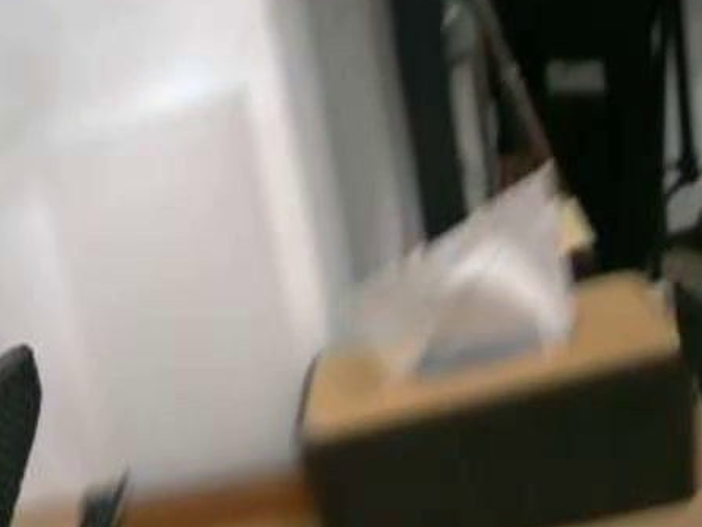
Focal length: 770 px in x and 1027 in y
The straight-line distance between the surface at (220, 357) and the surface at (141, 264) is 7.5 centimeters.
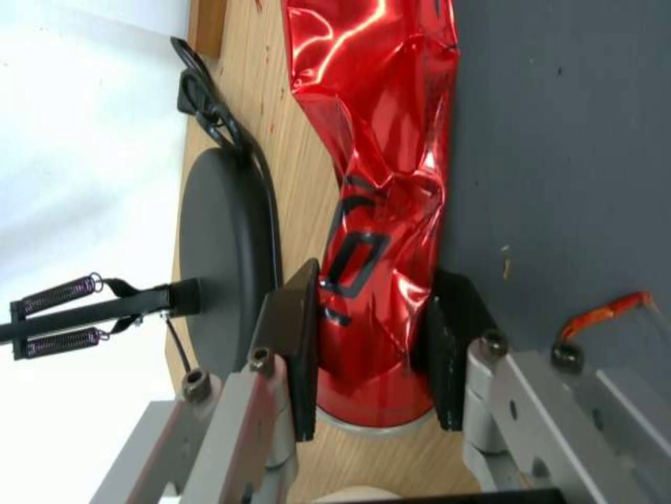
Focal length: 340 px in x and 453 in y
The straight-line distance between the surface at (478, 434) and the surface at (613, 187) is 6.8 centimeters.
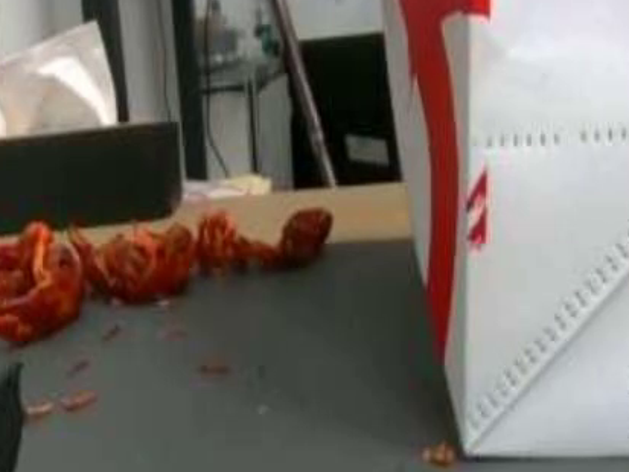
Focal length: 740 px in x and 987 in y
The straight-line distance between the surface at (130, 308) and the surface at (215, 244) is 9.4 centimeters.
